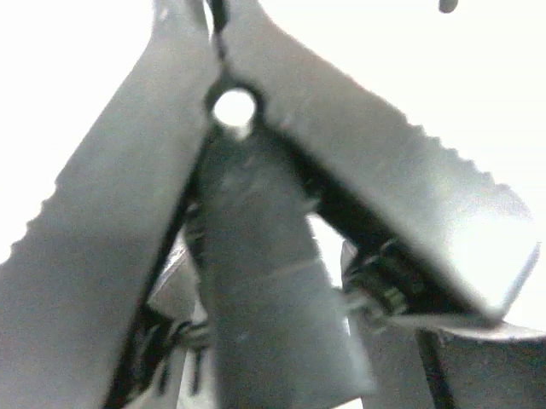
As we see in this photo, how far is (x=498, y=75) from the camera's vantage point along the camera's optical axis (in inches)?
14.26

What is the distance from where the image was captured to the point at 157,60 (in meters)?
0.070

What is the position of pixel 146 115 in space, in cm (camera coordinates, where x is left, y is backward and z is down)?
(2.2, -6.5, -1.6)

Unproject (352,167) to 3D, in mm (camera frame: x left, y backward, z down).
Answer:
(-14, -65, -7)

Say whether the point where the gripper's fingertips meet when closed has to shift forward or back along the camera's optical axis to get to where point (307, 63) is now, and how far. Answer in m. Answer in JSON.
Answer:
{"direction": "back", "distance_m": 0.074}

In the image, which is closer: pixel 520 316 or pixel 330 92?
pixel 330 92

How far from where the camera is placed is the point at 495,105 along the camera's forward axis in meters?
0.344

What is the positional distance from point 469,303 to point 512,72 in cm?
40.1

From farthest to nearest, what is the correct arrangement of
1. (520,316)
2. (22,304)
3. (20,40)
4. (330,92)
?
(20,40)
(520,316)
(330,92)
(22,304)

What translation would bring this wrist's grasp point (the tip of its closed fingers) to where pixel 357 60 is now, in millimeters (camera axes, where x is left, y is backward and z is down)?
(-84, -208, -160)

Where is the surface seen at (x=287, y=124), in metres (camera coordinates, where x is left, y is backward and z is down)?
(-0.003, -0.067, -0.015)

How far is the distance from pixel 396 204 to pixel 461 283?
0.016m

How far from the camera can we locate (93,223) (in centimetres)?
5.7

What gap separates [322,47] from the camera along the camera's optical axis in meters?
0.362

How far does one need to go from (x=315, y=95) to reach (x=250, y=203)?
0.026 m

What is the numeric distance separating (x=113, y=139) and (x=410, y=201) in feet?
0.169

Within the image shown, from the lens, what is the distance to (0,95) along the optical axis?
0.312 m

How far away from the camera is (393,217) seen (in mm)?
61

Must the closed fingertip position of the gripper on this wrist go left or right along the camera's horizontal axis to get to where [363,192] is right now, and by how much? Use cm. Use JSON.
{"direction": "right", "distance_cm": 1.6}

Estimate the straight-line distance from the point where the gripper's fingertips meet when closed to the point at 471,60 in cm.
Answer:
34.0

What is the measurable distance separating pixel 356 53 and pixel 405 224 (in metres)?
0.342

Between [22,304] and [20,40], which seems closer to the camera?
[22,304]

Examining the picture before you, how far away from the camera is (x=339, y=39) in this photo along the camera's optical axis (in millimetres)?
368

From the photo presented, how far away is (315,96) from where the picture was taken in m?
0.071

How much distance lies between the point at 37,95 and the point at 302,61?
1.058 ft

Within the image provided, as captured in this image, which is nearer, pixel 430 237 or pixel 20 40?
pixel 430 237

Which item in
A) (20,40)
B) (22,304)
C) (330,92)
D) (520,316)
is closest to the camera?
(22,304)
